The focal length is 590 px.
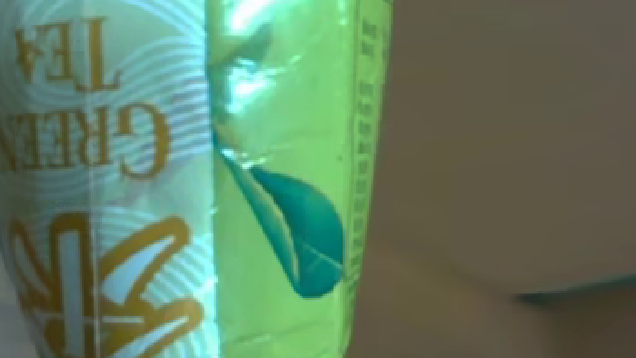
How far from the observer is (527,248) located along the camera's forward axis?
63.2 cm

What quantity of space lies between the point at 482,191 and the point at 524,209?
58 mm

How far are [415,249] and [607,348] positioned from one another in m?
0.282

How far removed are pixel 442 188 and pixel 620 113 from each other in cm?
13.8

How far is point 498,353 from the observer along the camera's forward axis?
68.4 cm

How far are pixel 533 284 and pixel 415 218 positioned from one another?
0.785 ft

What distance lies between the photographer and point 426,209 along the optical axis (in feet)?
1.806

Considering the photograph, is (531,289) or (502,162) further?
(531,289)

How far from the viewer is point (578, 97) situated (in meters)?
0.411

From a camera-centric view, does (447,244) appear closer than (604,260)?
Yes

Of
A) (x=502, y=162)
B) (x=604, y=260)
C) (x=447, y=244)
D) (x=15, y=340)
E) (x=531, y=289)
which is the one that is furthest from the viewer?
(x=531, y=289)

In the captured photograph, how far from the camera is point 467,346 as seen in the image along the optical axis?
64.0 cm

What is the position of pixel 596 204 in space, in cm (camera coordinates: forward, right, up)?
(54.8, 23.3, -2.1)

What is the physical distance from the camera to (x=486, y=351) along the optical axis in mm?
666

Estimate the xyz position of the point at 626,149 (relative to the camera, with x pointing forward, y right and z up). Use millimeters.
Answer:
(470, 219, 21)

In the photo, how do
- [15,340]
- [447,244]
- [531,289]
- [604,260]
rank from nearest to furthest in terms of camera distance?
[15,340]
[447,244]
[604,260]
[531,289]

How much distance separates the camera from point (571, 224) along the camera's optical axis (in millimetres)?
585

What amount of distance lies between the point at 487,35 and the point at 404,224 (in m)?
0.253

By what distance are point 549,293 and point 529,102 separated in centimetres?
41.9

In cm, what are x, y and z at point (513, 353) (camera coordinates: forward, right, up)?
(70.9, 21.4, -19.6)

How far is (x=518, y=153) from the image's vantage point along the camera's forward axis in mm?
471

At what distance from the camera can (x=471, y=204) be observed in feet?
1.777

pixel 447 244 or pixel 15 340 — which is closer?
pixel 15 340
